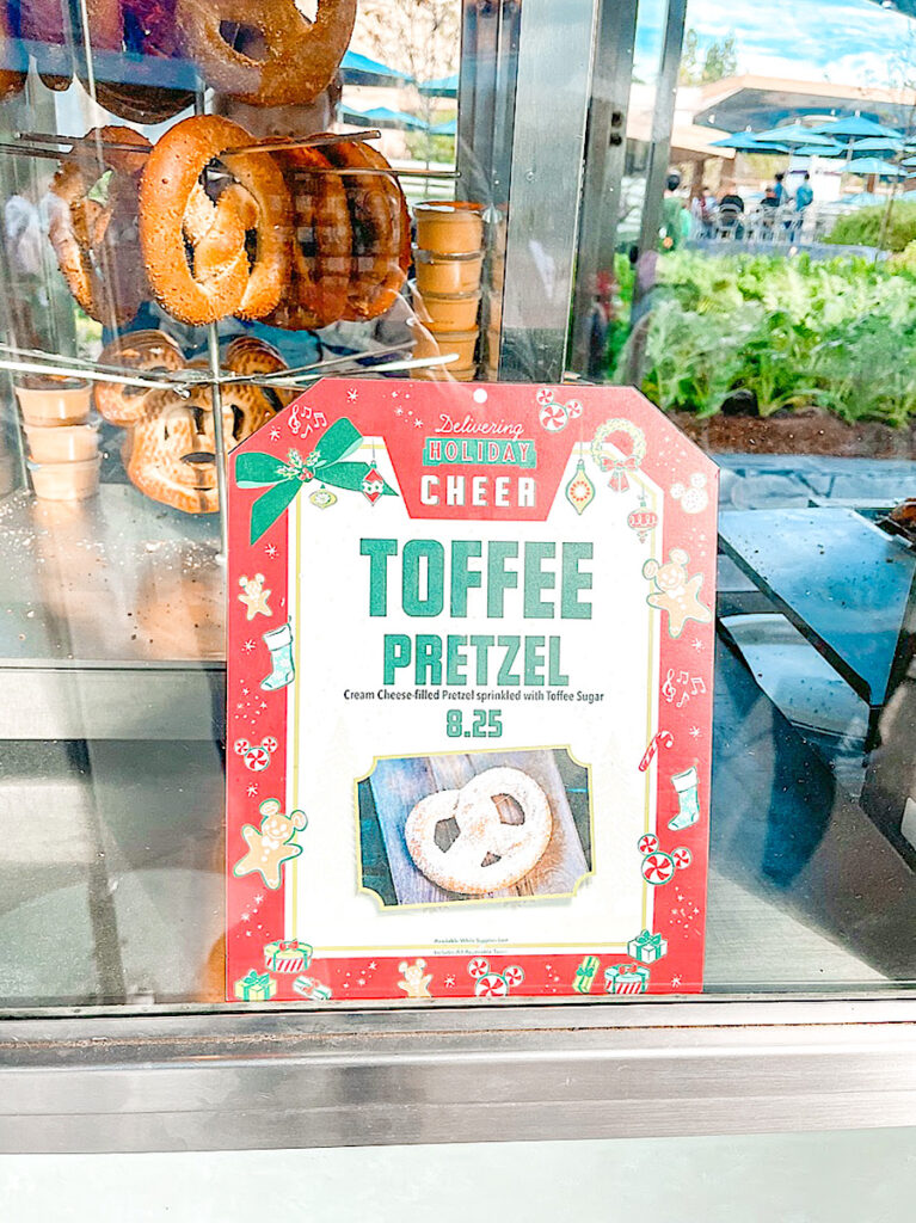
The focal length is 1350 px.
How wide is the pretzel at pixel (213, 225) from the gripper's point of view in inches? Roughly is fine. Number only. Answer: 5
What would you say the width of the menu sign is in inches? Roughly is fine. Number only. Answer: 9
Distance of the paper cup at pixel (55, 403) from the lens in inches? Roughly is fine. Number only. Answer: 42
